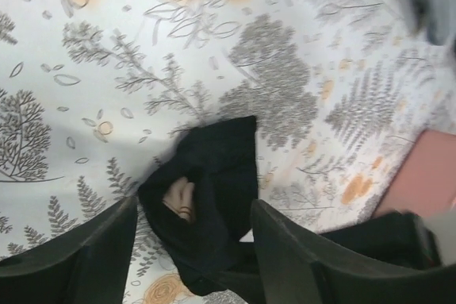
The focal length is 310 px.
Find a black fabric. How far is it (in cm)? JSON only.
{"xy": [215, 155], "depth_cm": 20.2}
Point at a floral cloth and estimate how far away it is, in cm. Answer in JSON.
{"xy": [81, 73], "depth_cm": 14.7}
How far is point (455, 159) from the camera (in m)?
0.440
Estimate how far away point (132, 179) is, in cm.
19.2
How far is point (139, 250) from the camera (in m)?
0.223
